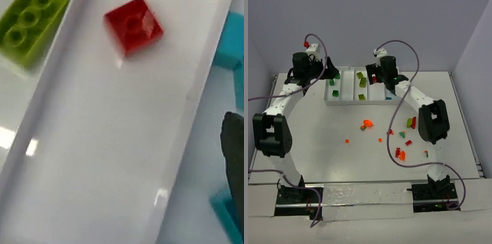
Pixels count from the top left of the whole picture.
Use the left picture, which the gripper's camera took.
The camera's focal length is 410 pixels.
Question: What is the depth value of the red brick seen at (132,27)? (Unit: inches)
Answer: Roughly 11.3 in

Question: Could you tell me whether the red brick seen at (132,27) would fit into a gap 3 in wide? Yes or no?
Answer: Yes

